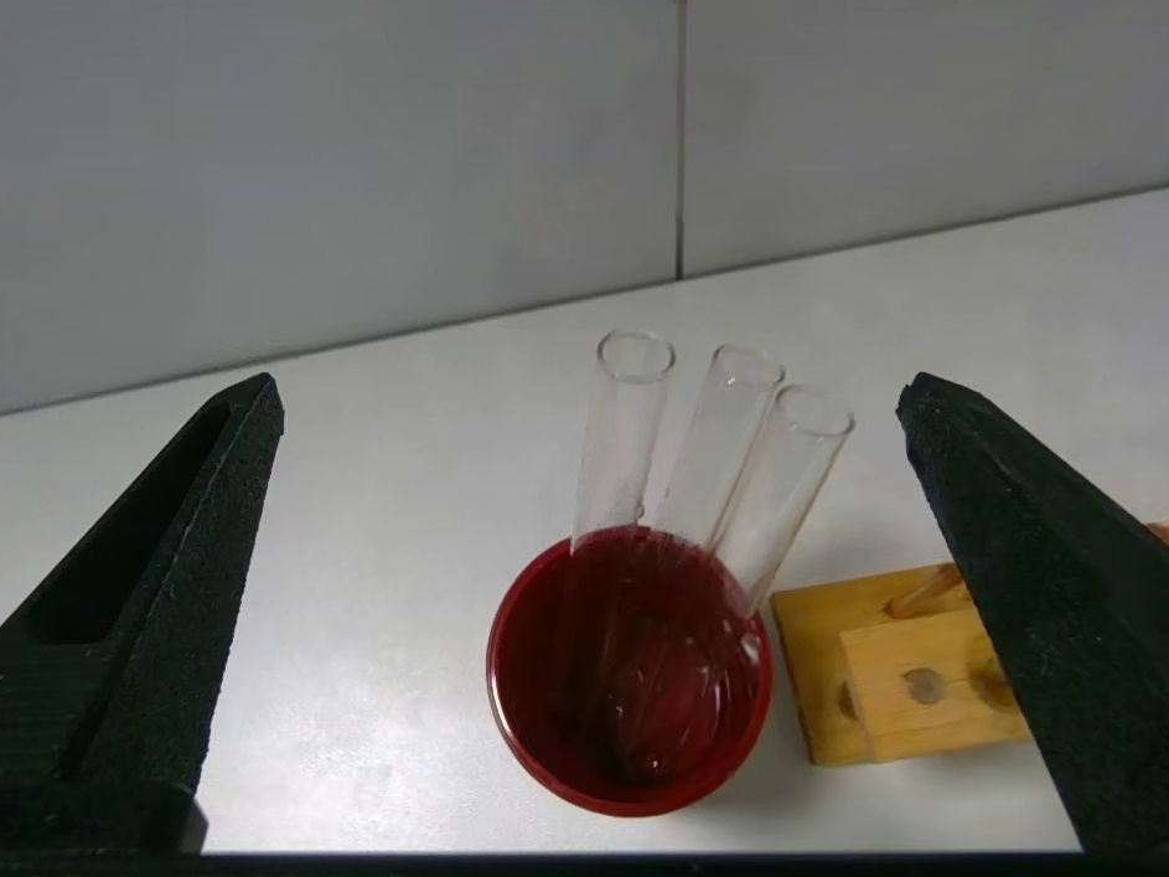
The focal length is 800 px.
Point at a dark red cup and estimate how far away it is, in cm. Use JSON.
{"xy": [627, 655], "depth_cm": 28.5}
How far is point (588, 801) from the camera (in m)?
0.219
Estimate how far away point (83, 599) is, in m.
0.079
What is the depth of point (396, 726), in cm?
32.6
